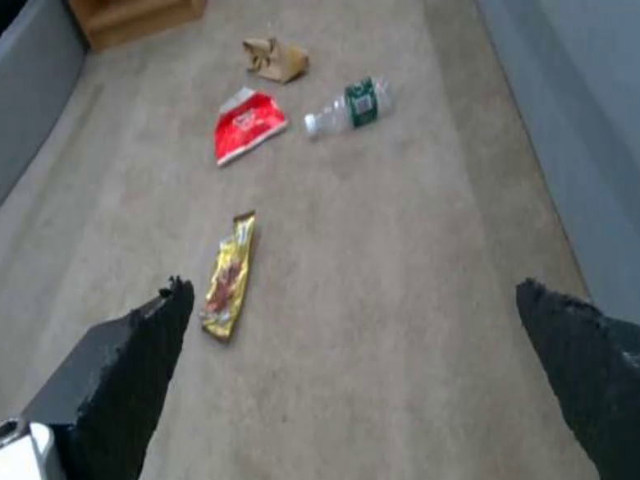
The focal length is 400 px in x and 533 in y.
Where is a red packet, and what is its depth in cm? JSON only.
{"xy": [250, 116], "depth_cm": 86.3}
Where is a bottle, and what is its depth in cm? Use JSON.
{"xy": [365, 101], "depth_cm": 78.9}
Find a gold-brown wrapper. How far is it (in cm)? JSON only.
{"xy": [221, 313], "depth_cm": 64.0}
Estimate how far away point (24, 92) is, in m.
1.07
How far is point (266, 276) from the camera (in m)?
0.67
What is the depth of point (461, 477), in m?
0.45
